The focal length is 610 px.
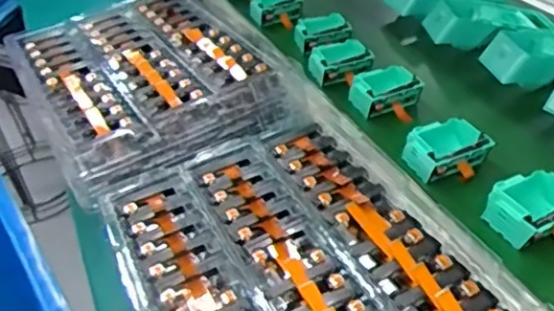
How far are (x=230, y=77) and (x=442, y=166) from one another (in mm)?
264

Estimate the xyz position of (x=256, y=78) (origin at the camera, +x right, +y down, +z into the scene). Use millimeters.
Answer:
(-23, -88, 714)

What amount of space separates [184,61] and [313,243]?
1.125 ft

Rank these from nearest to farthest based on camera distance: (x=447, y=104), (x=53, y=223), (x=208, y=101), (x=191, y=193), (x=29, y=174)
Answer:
(x=191, y=193) → (x=208, y=101) → (x=447, y=104) → (x=53, y=223) → (x=29, y=174)

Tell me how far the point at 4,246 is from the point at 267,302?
420 millimetres

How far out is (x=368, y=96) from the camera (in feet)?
2.46

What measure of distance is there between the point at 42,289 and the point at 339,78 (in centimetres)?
47.6

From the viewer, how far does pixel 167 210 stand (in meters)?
0.61

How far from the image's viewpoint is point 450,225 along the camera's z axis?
0.55m

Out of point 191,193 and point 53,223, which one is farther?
point 53,223

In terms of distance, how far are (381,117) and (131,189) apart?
318 mm

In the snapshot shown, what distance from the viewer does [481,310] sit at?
0.45 metres

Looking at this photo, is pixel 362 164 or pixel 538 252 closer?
pixel 538 252

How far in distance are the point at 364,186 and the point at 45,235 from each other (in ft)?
4.85

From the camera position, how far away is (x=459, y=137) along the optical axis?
68.6cm

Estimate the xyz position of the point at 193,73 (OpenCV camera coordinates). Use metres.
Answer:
(-0.101, -0.099, 0.758)

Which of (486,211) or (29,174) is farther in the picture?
(29,174)

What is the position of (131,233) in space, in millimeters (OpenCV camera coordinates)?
(-138, 75, 594)

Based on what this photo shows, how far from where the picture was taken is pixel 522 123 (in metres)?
0.74

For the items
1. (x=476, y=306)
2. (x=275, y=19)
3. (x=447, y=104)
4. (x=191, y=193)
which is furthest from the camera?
(x=275, y=19)

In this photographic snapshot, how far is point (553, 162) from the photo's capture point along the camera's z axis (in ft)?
2.20

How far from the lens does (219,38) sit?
0.82 m

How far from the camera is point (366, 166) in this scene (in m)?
0.62
